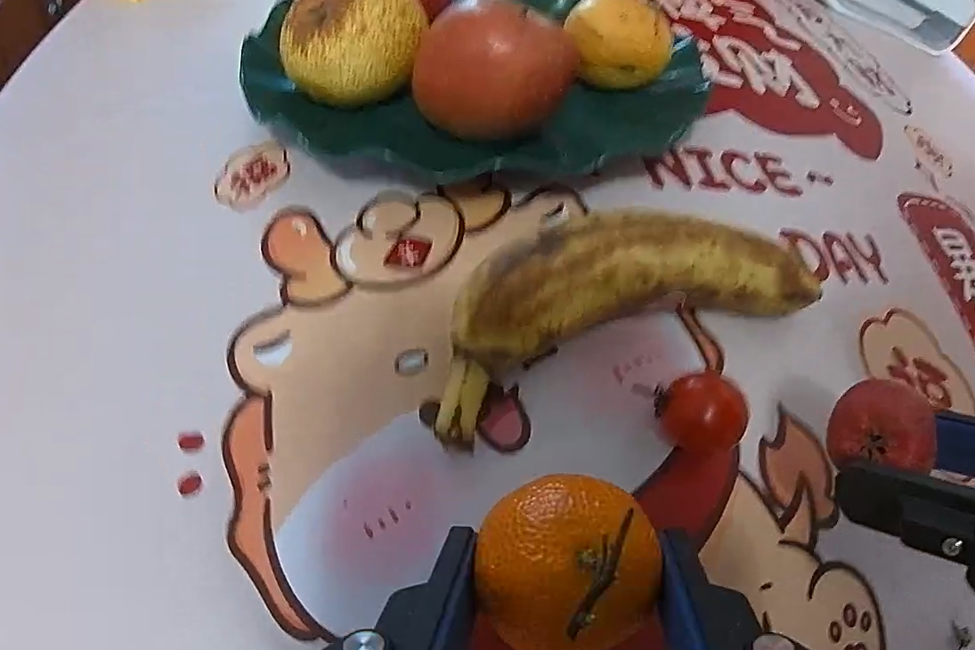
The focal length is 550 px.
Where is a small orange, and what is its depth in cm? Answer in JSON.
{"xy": [570, 551], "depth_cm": 9.7}
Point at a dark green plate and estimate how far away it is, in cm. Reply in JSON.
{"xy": [595, 125], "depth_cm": 23.3}
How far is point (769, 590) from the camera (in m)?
0.17
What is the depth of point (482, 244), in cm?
20.0
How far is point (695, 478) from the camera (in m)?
0.18
